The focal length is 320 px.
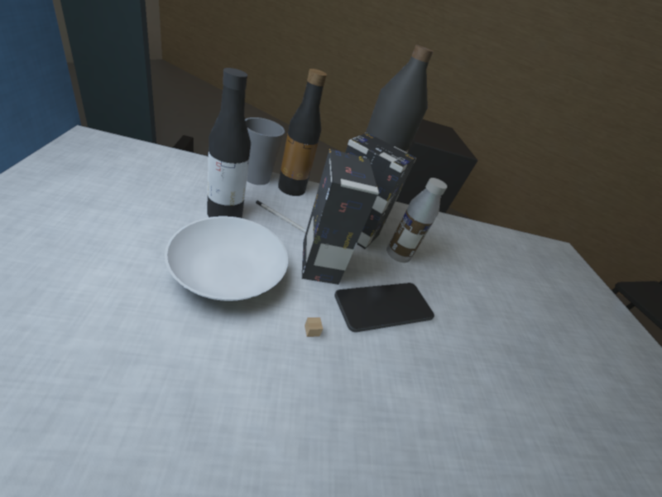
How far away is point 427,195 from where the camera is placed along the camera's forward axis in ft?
1.710

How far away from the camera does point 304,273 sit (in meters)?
0.490

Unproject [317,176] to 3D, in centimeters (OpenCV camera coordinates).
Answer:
(-11.2, -59.6, 263.5)

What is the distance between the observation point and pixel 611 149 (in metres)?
2.163

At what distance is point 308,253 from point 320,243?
35 mm

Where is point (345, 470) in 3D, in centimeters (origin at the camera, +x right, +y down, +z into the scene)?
(1.5, 22.3, 32.2)

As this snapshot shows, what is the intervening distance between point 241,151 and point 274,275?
0.610 ft

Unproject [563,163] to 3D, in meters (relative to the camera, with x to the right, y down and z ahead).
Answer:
(1.691, -0.616, 2.324)

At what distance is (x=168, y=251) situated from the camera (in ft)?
1.374

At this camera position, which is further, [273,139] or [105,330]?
[273,139]

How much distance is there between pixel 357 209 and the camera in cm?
41.4

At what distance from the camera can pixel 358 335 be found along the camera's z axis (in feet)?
1.471

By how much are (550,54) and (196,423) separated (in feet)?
9.057

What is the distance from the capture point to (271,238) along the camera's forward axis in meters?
0.500

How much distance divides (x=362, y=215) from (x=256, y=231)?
0.592 feet

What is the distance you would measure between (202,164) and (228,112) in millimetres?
256

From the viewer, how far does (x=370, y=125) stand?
0.582 meters

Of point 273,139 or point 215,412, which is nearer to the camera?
point 215,412

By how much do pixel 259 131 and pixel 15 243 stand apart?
418 millimetres

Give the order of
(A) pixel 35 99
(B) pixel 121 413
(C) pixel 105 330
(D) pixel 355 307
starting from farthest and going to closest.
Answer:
(A) pixel 35 99 → (D) pixel 355 307 → (C) pixel 105 330 → (B) pixel 121 413

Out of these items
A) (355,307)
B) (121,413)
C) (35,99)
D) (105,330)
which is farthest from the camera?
(35,99)

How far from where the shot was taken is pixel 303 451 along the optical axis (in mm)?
324

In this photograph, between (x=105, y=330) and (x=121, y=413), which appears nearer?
(x=121, y=413)
